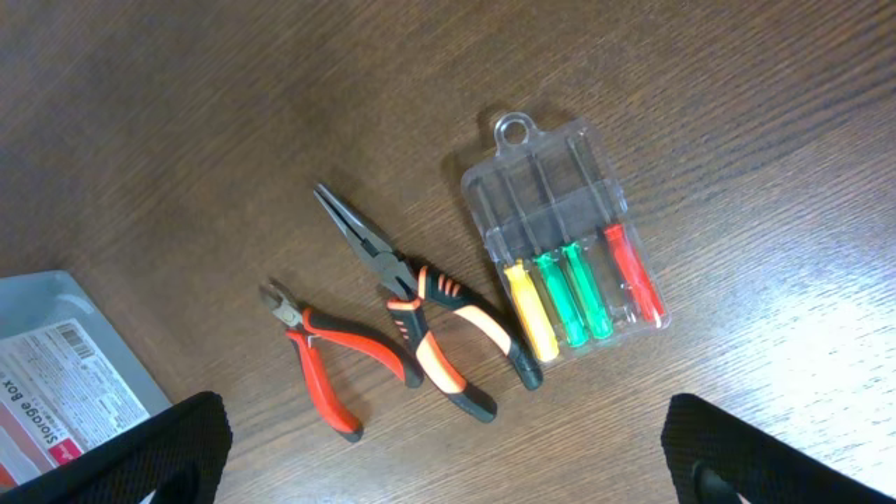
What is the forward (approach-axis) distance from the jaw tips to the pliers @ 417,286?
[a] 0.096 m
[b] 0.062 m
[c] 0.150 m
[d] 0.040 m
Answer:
c
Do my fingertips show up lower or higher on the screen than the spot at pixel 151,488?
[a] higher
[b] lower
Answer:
a
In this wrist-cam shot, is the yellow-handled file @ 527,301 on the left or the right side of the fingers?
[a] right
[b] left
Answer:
a
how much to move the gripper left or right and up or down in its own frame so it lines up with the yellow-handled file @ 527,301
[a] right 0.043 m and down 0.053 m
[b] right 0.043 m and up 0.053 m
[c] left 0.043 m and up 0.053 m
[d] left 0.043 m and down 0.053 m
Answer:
a
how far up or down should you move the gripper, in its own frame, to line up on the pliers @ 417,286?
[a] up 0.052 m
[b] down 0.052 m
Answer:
b
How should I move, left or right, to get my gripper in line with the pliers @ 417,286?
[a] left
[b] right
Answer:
a
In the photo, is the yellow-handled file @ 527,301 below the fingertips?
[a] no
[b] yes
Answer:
a
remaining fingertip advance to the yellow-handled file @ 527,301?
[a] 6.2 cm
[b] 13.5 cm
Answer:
b
